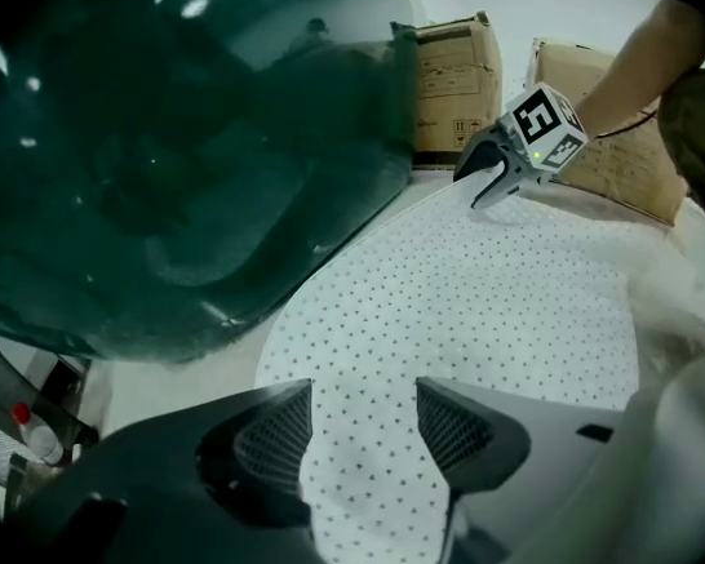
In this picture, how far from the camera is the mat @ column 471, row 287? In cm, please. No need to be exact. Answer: Maybe 22 cm.
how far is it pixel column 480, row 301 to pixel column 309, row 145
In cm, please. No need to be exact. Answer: The distance is about 28 cm.
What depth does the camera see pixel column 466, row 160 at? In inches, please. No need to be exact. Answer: It's 10 in away.
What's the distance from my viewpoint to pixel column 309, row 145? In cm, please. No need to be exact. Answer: About 20 cm.
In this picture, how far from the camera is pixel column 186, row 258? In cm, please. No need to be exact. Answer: Roughly 15 cm from the viewpoint.
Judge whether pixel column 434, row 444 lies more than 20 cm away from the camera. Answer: no
